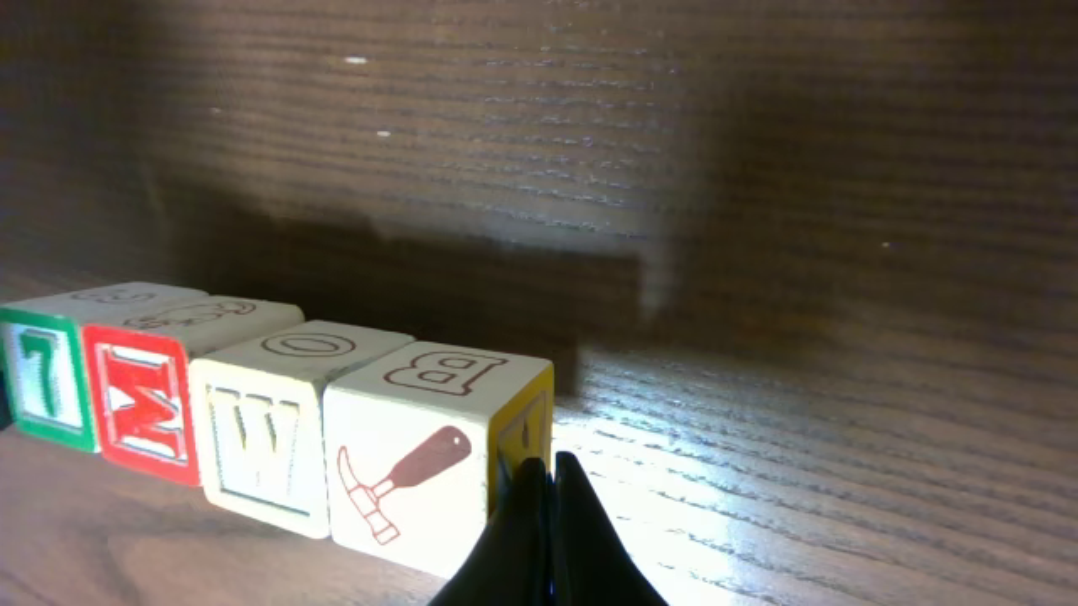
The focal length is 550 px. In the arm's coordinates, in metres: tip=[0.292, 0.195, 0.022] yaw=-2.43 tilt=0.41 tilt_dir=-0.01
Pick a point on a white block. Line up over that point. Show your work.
White block: at (260, 381)
Where the gripper would land: (578, 431)
Gap right in the image ≈ -0.044 m
Gap up in the image ≈ 0.021 m
Image right, in the arm's axes = (cos(yaw), sin(yaw)) = (cos(-2.43), sin(-2.43)) = (-0.757, -0.653)
Image up, in the arm's axes = (-sin(yaw), cos(yaw)) = (0.653, -0.757)
Move = gap right · image right + gap up · image up = -0.044 · (-0.757, -0.653) + 0.021 · (0.653, -0.757) = (0.047, 0.013) m
Target = tip + move = (0.292, 0.195) + (0.047, 0.013) = (0.339, 0.208) m
Distance to move = √(0.047² + 0.013²) = 0.049 m
Lined up to begin with (within 0.02 m)? 0.049 ≥ 0.02, so no
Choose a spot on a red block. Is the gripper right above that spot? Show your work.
Red block: at (137, 361)
Where the gripper would land: (578, 431)
Gap right in the image ≈ -0.078 m
Gap up in the image ≈ 0.021 m
Image right, in the arm's axes = (cos(yaw), sin(yaw)) = (cos(-2.43), sin(-2.43)) = (-0.757, -0.653)
Image up, in the arm's axes = (-sin(yaw), cos(yaw)) = (0.653, -0.757)
Move = gap right · image right + gap up · image up = -0.078 · (-0.757, -0.653) + 0.021 · (0.653, -0.757) = (0.073, 0.035) m
Target = tip + move = (0.292, 0.195) + (0.073, 0.035) = (0.365, 0.230) m
Distance to move = √(0.073² + 0.035²) = 0.081 m
Lined up (within 0.02 m)? 0.081 ≥ 0.02, so no
